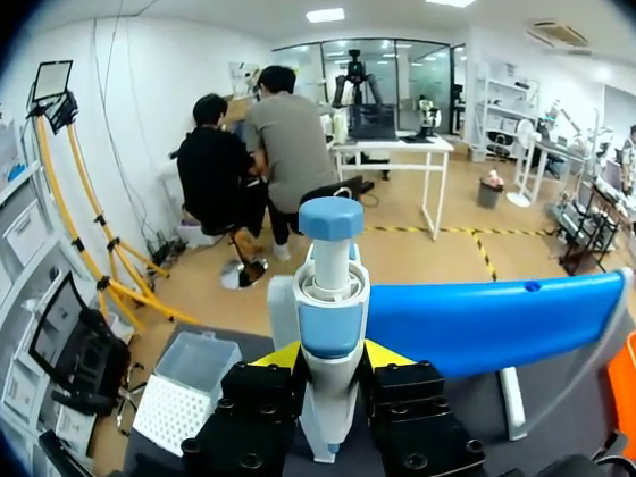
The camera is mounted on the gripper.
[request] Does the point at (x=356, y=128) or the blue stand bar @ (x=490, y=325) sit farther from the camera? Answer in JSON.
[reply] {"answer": "point at (x=356, y=128)"}
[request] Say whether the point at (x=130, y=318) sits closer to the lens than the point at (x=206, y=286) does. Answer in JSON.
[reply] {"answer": true}
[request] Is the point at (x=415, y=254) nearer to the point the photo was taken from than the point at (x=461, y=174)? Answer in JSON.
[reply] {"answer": true}
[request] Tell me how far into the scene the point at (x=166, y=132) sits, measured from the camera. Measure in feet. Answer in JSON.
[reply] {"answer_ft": 6.7}
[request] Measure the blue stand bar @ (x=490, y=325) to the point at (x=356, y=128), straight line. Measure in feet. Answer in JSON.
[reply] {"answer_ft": 5.7}
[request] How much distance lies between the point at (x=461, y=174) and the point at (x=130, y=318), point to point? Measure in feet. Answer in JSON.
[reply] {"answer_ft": 12.3}
